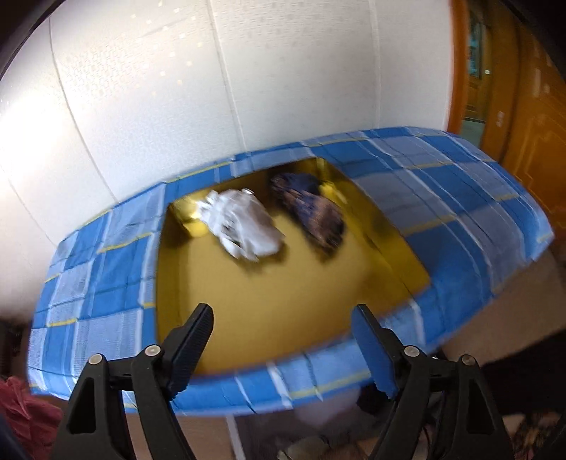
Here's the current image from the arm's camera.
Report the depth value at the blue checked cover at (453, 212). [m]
About 0.273 metres from the camera.

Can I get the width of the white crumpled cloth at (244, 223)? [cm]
About 7.6 centimetres.

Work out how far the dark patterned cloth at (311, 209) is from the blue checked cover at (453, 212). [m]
It comes to 0.243 metres.

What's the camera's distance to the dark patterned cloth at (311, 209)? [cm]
Maybe 26.6 centimetres.

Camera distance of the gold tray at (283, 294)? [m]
Somewhere near 0.252 metres.

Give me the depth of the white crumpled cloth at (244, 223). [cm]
Depth: 26.6 centimetres.

